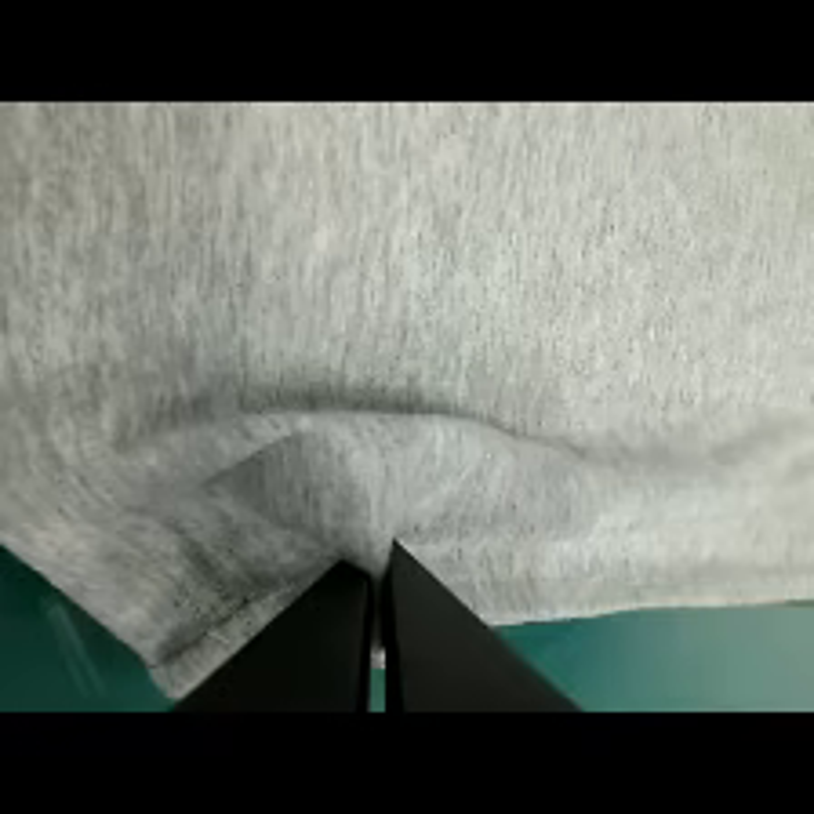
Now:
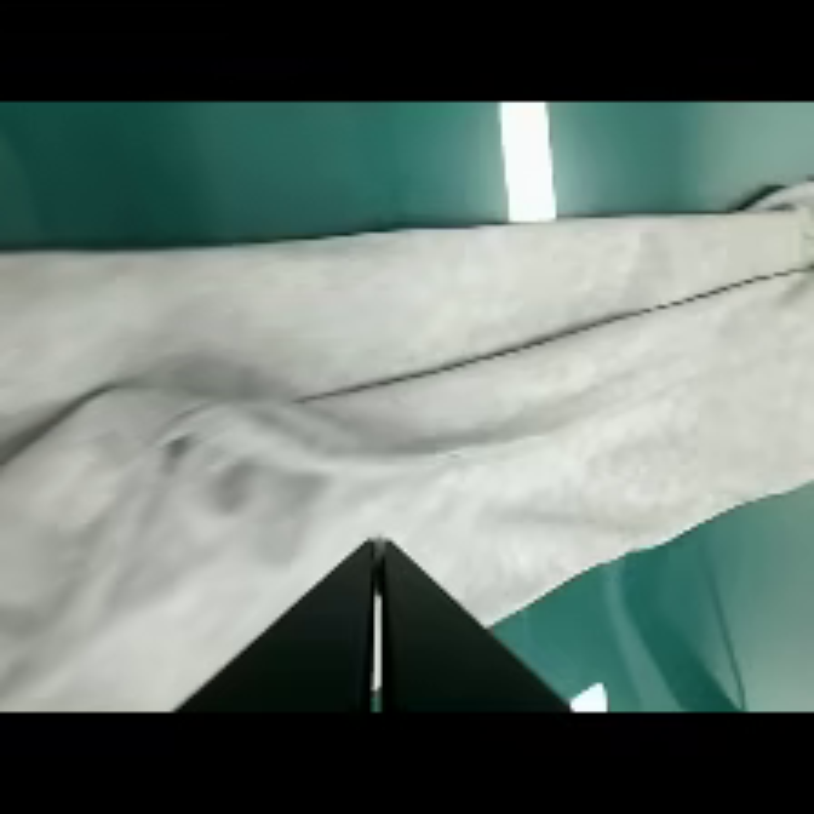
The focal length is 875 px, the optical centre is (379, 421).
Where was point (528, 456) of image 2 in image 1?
out of view
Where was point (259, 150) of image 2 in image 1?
out of view
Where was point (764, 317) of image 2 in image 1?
out of view
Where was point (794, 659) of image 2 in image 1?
out of view
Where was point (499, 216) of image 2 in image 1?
out of view
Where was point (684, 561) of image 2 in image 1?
out of view
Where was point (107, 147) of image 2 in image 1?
out of view
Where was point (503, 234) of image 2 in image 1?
out of view
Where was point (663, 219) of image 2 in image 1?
out of view
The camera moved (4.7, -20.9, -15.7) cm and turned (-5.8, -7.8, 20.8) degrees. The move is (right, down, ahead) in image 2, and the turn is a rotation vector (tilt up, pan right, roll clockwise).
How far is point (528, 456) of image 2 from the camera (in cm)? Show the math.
In image 1: out of view, so can't triangulate
Estimated depth ≈ 34.9 cm
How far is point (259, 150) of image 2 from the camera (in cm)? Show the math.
In image 1: out of view, so can't triangulate
Estimated depth ≈ 27.6 cm
